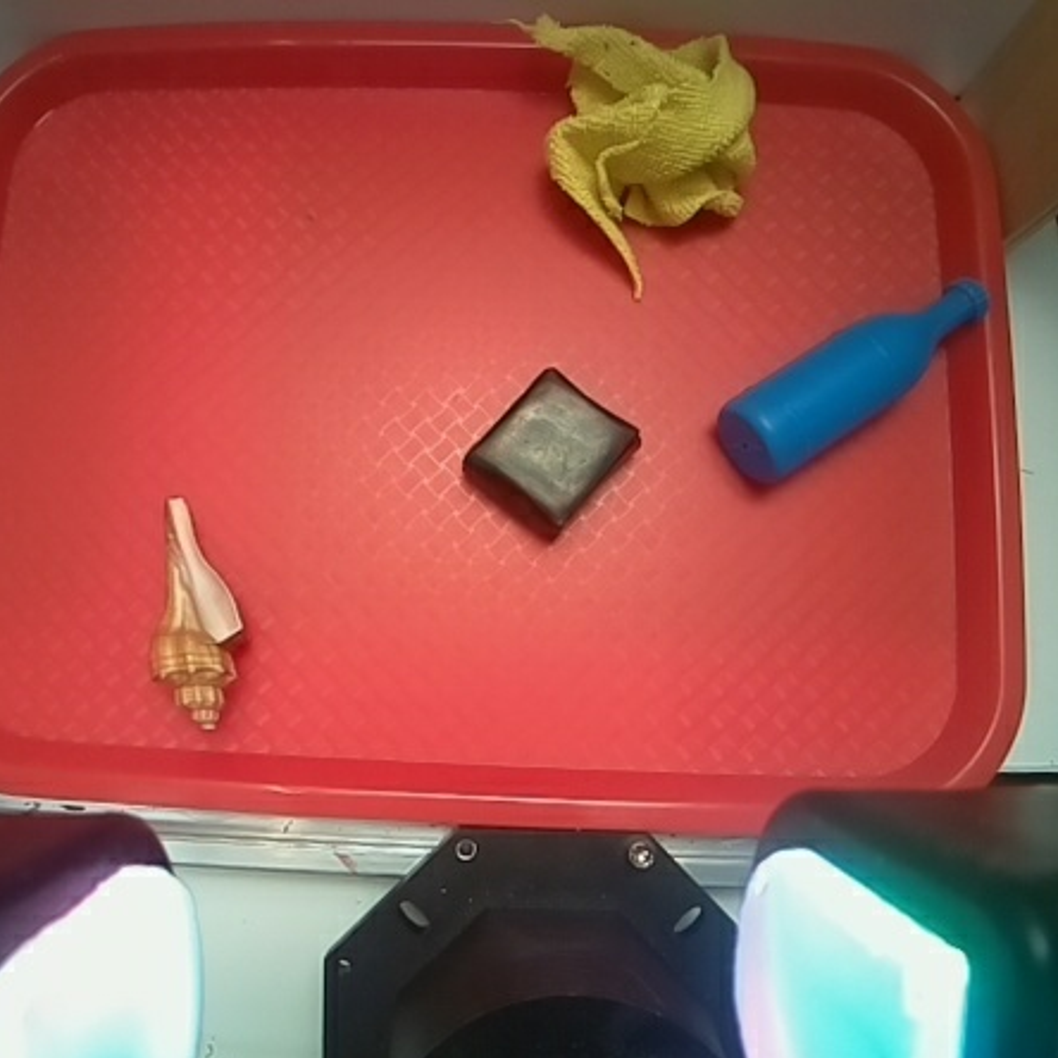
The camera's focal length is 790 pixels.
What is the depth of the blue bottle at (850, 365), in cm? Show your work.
Physical size: about 3.3 cm
Edges: (831, 336), (881, 412)
Size in the image = sqrt((881 - 831)^2 + (412 - 336)^2) = 91 px
Distance from the camera = focal length * physical size / size in the image = 790 * 3.3 / 91 = 28.6 cm
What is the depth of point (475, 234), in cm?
30.7
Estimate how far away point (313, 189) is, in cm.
31.1
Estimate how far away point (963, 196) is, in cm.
29.5
